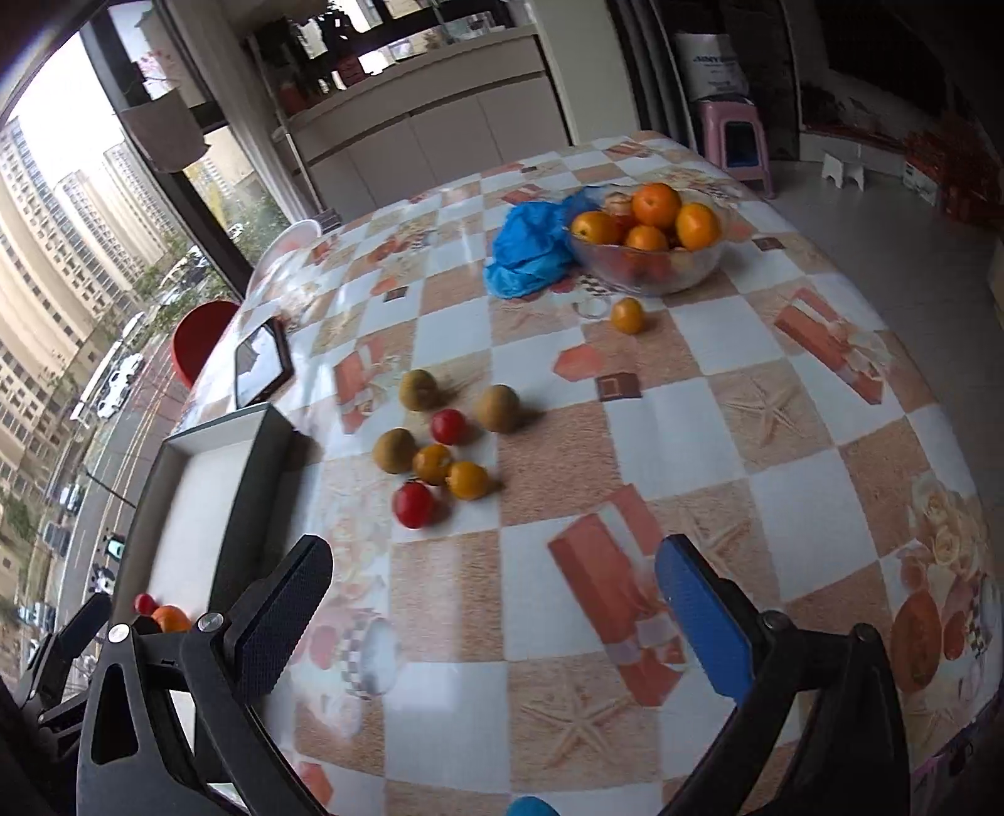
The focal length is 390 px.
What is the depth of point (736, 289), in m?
0.226
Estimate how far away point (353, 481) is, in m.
0.237
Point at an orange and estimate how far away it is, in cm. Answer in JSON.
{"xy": [657, 202], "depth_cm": 22.5}
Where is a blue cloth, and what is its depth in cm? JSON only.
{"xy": [531, 250], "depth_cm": 27.9}
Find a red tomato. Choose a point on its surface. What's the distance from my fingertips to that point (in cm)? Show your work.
Where the fingertips would meet: at (495, 535), depth ≈ 12.9 cm
Red tomato: at (413, 503), depth ≈ 19.3 cm
Forward = object depth - fingertip depth = 19.3 - 12.9 = 6.4 cm
Right of the fingertips ≈ -4.2 cm
Down from the fingertips ≈ 0.2 cm
Straight-line distance = √(forward² + right² + down²) = √(6.4² + (-4.2)² + 0.2²) = 7.7 cm
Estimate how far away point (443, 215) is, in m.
0.452
